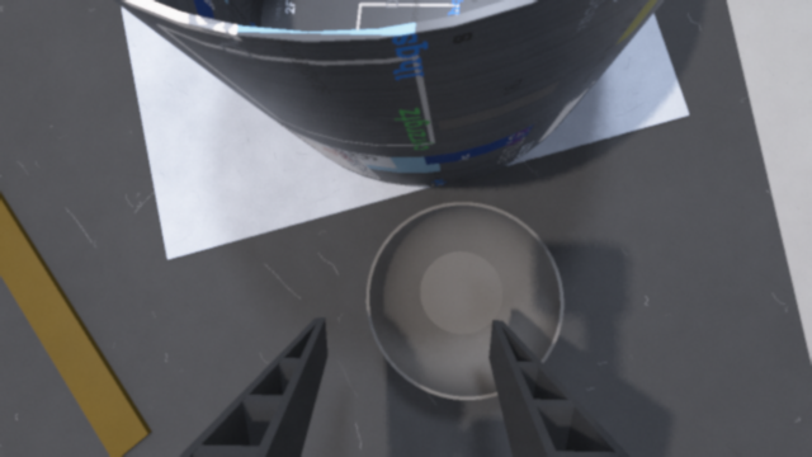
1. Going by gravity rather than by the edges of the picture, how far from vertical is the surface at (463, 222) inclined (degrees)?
33
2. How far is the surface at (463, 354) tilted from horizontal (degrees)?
45
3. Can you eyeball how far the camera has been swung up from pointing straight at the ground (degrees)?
9
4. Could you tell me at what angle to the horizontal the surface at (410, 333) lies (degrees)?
49
